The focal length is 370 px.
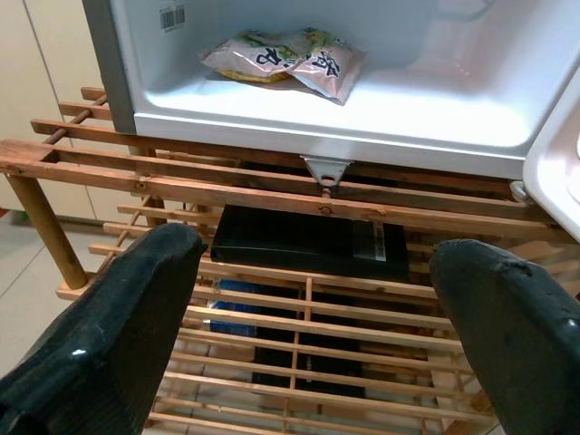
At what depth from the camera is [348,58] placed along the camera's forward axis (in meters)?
0.41

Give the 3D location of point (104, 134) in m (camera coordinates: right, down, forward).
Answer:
(-0.185, -0.078, 0.367)

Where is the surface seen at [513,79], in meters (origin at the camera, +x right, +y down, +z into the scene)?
(0.213, -0.127, 0.348)

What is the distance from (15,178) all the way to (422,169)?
1.241ft

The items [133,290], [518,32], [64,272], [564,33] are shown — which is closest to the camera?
[133,290]

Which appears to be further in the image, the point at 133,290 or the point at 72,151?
the point at 72,151

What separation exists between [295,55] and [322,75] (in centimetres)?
4.2

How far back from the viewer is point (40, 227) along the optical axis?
1.244 feet

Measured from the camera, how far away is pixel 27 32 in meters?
0.74

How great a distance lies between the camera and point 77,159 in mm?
332

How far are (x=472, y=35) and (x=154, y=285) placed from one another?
500 millimetres

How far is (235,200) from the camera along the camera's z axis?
308 millimetres

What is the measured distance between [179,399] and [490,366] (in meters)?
0.82

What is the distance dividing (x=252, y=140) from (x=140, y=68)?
11.4cm

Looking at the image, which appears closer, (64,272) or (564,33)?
(564,33)

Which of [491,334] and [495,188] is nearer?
[491,334]

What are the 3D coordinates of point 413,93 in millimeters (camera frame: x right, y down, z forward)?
(136, -131, 403)

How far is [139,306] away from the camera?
2.53 inches

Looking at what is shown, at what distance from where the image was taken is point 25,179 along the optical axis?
33.7cm

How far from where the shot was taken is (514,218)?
0.31 metres

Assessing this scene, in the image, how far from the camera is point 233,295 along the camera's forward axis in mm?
445

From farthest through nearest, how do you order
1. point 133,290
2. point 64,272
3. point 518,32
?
point 64,272 → point 518,32 → point 133,290

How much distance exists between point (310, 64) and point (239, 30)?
0.16m
